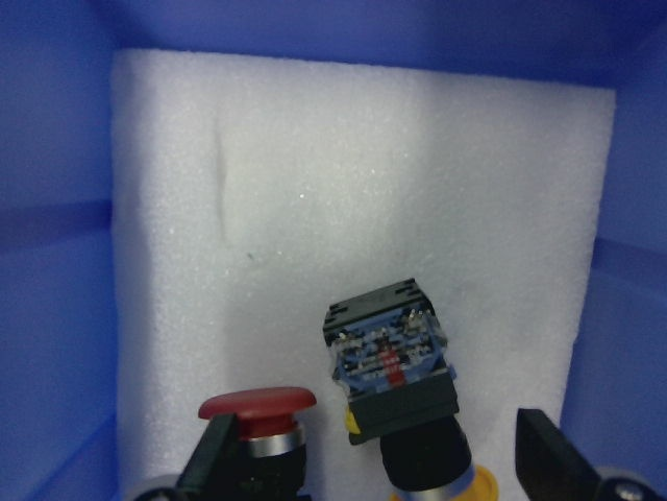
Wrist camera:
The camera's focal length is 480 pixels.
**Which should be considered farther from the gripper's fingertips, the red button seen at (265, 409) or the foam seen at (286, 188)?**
the foam

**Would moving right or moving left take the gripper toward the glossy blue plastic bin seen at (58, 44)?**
left

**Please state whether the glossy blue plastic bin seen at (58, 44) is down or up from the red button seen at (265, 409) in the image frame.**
up

